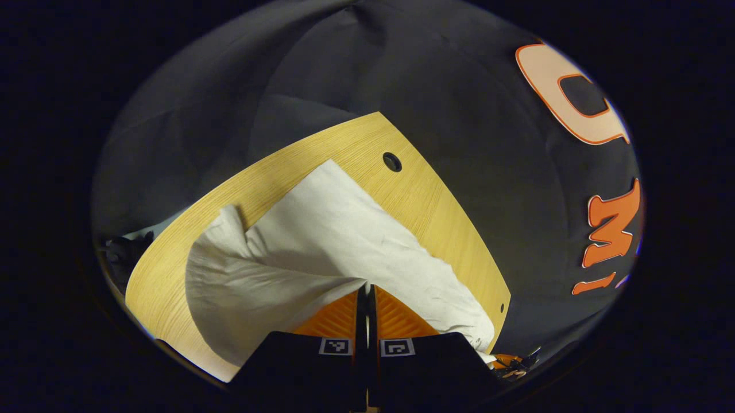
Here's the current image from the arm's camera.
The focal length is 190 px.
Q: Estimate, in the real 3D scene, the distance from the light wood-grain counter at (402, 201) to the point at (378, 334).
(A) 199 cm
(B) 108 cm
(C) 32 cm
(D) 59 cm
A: (C) 32 cm
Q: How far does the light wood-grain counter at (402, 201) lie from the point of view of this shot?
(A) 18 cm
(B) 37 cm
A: (B) 37 cm
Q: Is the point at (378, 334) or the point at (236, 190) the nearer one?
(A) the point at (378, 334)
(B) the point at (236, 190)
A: (A) the point at (378, 334)
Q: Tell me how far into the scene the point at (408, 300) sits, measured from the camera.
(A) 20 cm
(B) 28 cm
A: (B) 28 cm
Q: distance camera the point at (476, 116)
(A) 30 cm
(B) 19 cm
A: (A) 30 cm
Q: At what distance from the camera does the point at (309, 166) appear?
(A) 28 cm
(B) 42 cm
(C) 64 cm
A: (A) 28 cm
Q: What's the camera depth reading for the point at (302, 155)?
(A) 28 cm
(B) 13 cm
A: (A) 28 cm
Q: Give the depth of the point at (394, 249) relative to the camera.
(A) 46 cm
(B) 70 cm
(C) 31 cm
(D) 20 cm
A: (C) 31 cm
